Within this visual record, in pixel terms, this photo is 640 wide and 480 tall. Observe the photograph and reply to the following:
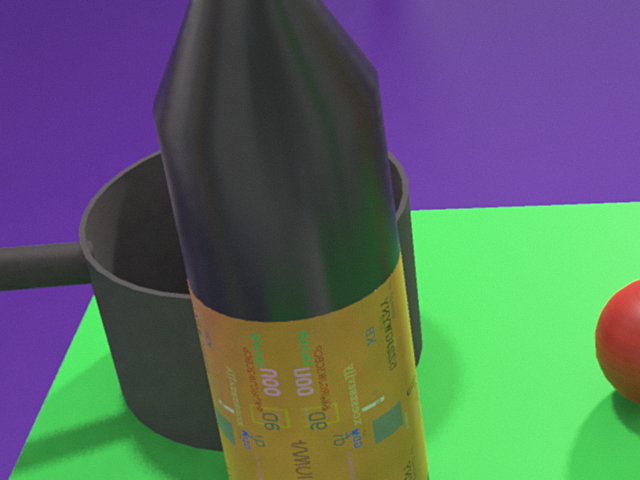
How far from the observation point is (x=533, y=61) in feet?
8.573

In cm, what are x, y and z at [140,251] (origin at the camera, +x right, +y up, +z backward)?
(-9.9, -0.6, -90.1)

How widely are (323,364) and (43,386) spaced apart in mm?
1438

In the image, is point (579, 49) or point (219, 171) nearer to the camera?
point (219, 171)

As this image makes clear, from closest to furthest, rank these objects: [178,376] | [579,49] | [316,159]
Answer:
[316,159]
[178,376]
[579,49]

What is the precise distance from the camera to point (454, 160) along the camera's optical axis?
7.795 ft

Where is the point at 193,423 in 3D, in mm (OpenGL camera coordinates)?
(-63, -91, -813)

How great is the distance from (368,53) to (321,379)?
2106 mm

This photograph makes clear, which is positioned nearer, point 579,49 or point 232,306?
point 232,306

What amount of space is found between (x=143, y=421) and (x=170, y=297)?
102mm

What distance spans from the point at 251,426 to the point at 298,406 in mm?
26

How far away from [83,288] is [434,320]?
138.0cm

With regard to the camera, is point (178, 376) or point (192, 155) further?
point (178, 376)

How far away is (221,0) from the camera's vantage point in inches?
23.21

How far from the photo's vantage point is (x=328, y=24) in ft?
1.986

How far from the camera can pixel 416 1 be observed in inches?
113.09

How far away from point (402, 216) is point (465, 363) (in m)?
0.096

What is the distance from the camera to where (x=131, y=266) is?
896 millimetres

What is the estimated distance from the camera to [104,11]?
119.01 inches

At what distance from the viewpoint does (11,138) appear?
8.626 ft

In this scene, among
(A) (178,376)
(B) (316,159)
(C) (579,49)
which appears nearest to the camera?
(B) (316,159)

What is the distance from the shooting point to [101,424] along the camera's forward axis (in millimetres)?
850

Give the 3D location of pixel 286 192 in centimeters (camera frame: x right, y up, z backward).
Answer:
(-1.2, 1.8, -60.1)
